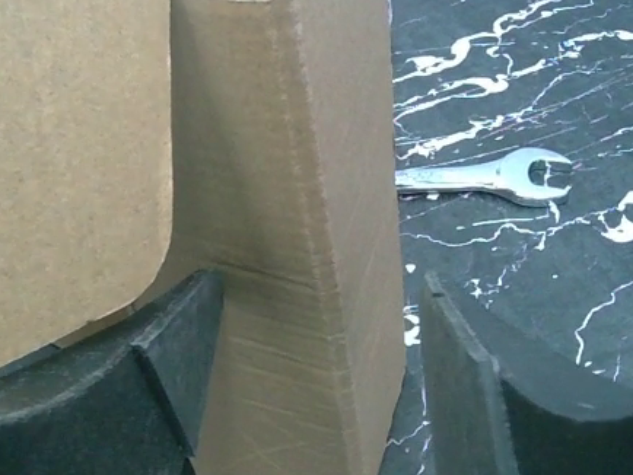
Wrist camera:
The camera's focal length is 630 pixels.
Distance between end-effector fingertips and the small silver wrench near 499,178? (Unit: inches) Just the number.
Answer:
7.5
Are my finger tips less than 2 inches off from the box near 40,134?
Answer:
nope
